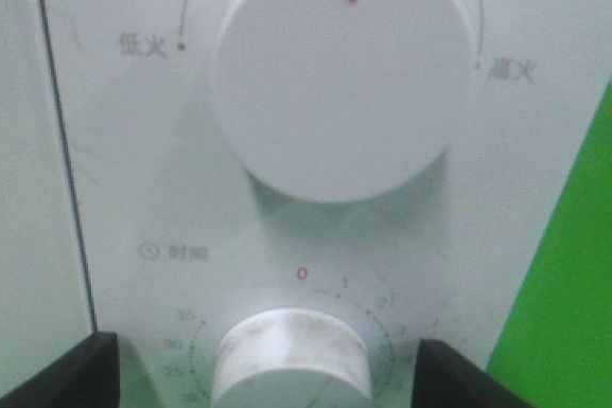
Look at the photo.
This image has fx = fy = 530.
[request] Where does the large round white knob at (342, 95) lie vertically with respect to the gripper's line of approach, according to the wrist camera?
1) up by 6 cm
2) down by 6 cm
[reply] 1) up by 6 cm
[request] Distance, please: fingertips to the small round white timer knob at (289, 387). Roughly is fine.
[reply] 1 cm
[request] Give me the side offset to the large round white knob at (342, 95), measured from the fingertips. Roughly is fine.
[reply] Right by 1 cm
[request] distance camera the large round white knob at (342, 95)
1) 4 cm
2) 15 cm
3) 2 cm
4) 8 cm
[reply] 4) 8 cm
